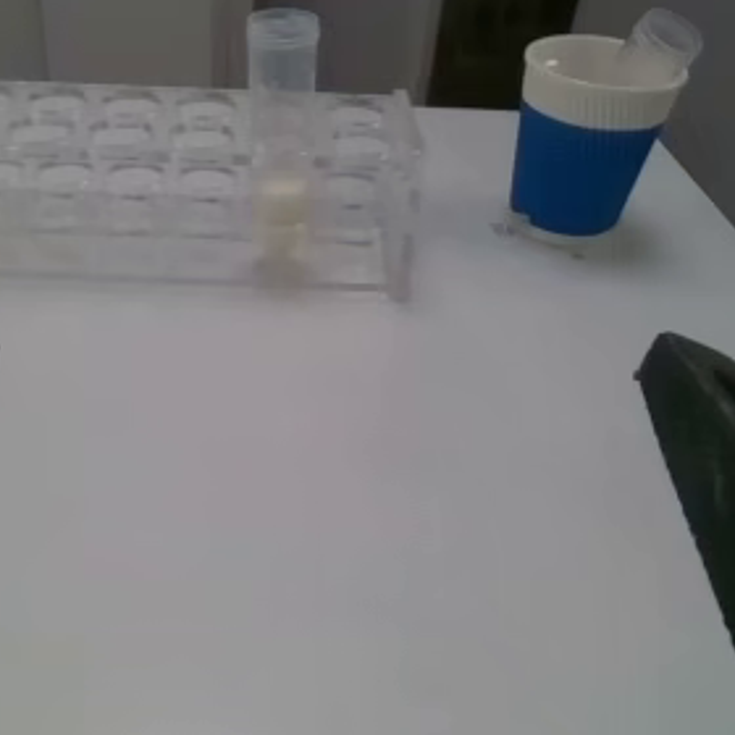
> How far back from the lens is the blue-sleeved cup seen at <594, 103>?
Looks like 40.1 cm.
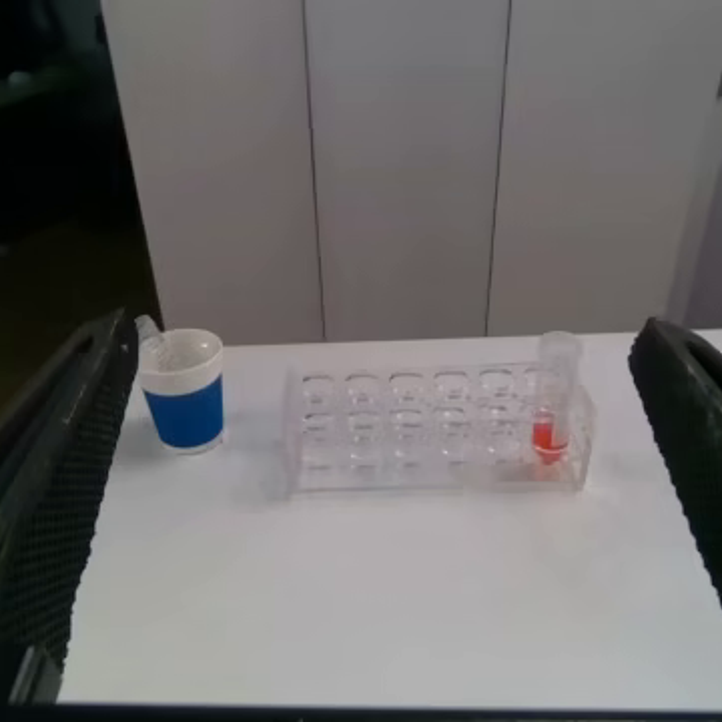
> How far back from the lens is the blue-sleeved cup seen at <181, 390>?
Looks like 53.7 cm.
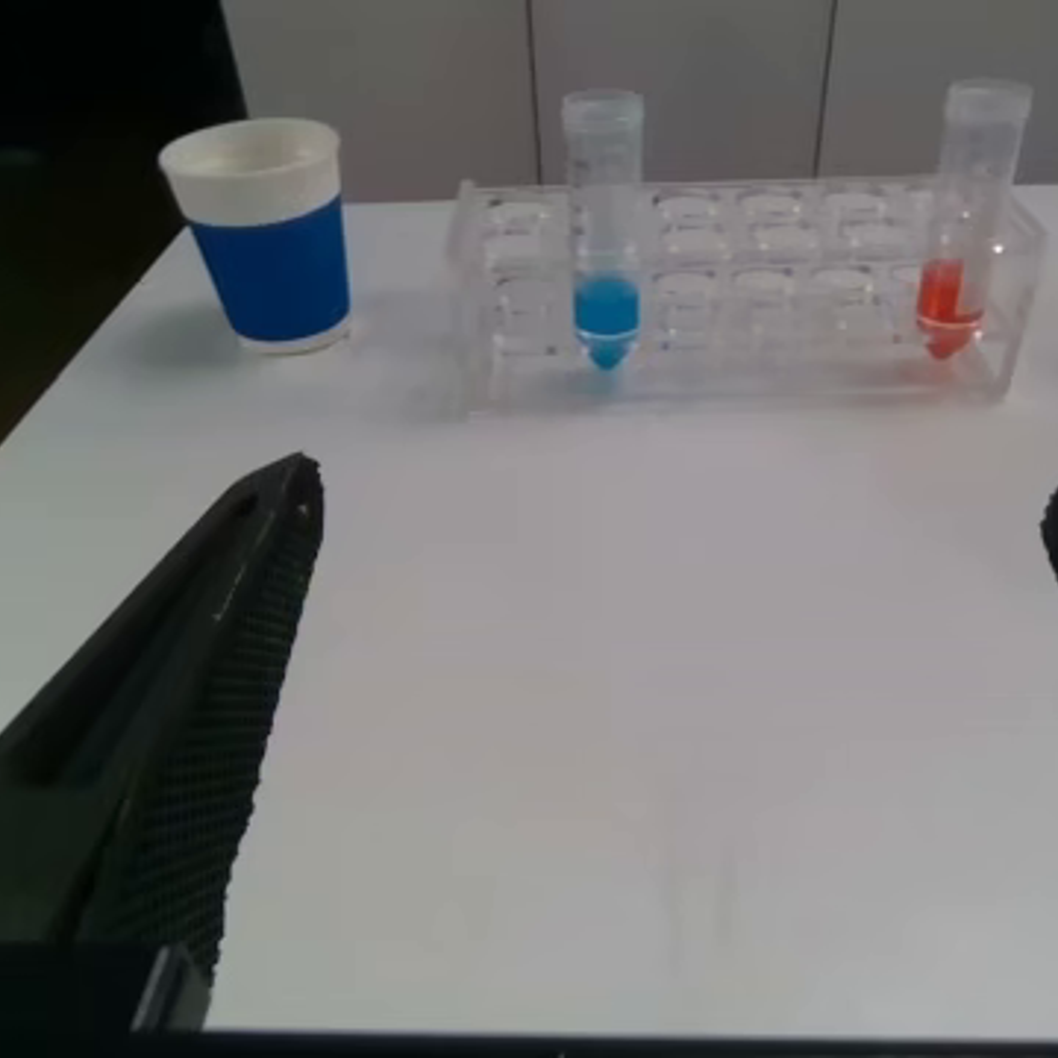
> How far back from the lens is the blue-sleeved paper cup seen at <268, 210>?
Looks like 41.1 cm.
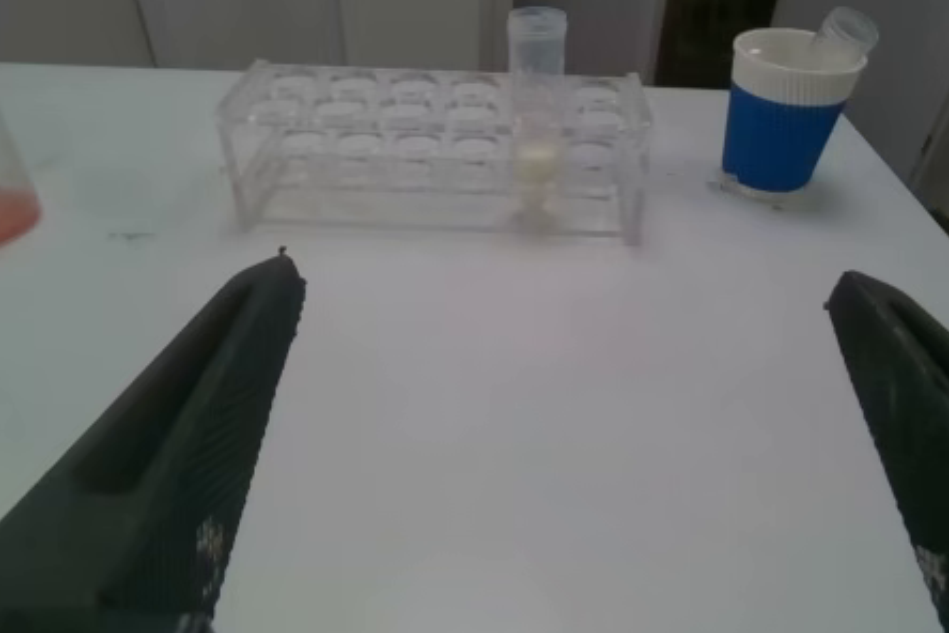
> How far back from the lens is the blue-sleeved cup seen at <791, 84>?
Looks like 40.1 cm.
